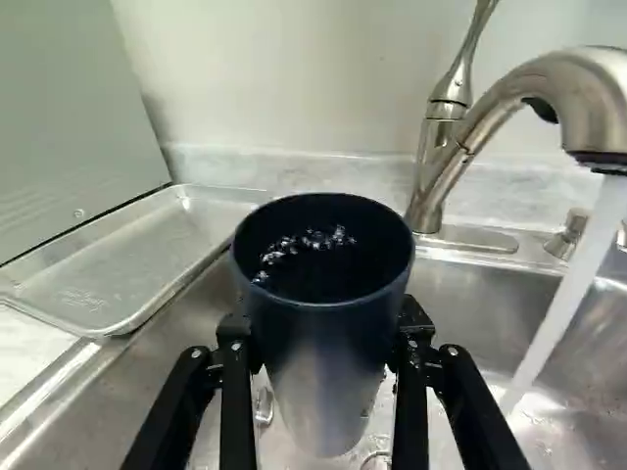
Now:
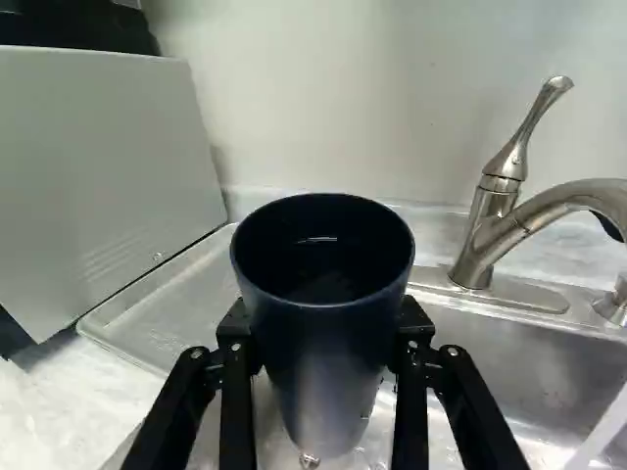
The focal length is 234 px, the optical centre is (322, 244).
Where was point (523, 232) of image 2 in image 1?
[464, 154]
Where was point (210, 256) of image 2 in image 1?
[149, 217]
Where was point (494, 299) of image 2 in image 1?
[445, 242]
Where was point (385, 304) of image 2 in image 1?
on the gripper
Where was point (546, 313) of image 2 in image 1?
[496, 253]
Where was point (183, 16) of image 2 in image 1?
out of view
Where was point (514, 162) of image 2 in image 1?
[458, 83]
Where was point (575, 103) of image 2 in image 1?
[525, 31]
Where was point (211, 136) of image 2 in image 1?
[147, 87]
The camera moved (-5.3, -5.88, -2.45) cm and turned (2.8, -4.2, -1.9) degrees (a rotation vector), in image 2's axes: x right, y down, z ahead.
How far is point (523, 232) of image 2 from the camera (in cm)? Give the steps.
Same point in image 1: (464, 154)
Lens distortion: small
With the camera's turn undone = (464, 154) rotated by (-2.8, 4.2, 1.9) degrees = (489, 168)
Disparity in y = 168 - 232 = -64 px
Pixels from centre = 168 - 244 = -76 px
Depth = (focal length * move down - pixels from centre * move ahead) / disparity = (234 * (-5.88) - (-76) * (-2.45)) / (-64) = (-1375.92 - 186.2) / (-64) = -1562.12 / (-64) = 24.4 cm
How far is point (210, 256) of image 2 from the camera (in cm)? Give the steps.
Same point in image 1: (149, 217)
Lens distortion: small
With the camera's turn undone = (149, 217) rotated by (-2.8, 4.2, 1.9) degrees = (176, 224)
Disparity in x = 176 - 210 = -34 px
Pixels from centre = 176 - 322 = -146 px
Depth = (focal length * move right - pixels from centre * move ahead) / disparity = (234 * (-5.3) - (-146) * (-2.45)) / (-34) = (-1240.2 - 357.7) / (-34) = -1597.9 / (-34) = 47.0 cm
